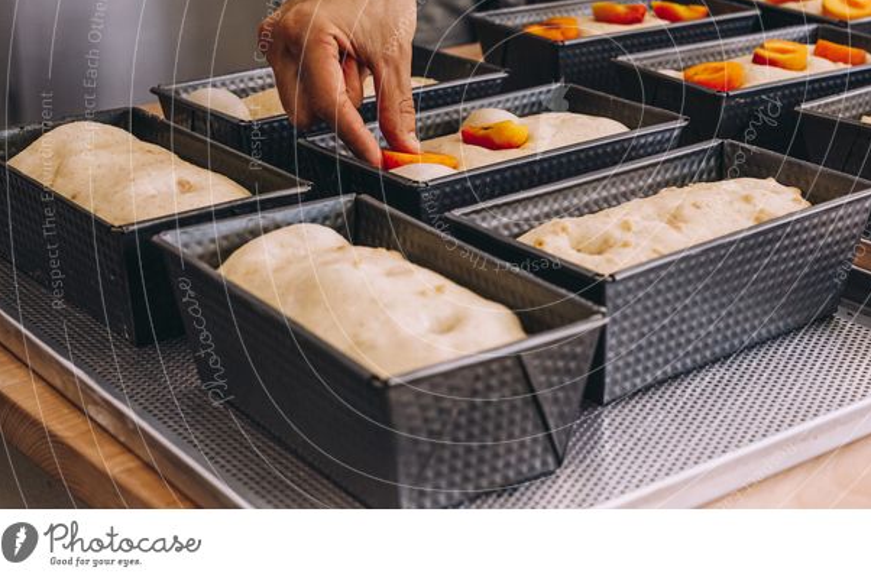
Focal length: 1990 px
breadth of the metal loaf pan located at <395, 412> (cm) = 14.2
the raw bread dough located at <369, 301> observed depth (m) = 1.052
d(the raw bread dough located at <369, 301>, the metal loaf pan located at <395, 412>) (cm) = 8.8
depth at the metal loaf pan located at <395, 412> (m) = 0.982
